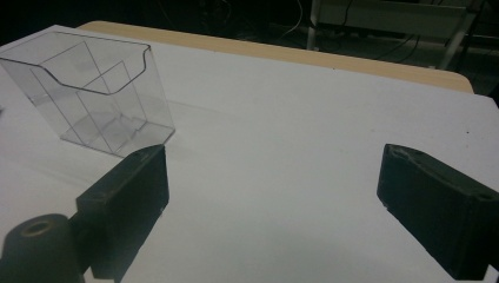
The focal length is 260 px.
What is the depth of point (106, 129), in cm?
23.8
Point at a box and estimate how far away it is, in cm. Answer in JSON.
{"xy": [93, 93], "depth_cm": 20.3}
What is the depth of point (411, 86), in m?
0.34
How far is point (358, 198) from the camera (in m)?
0.22
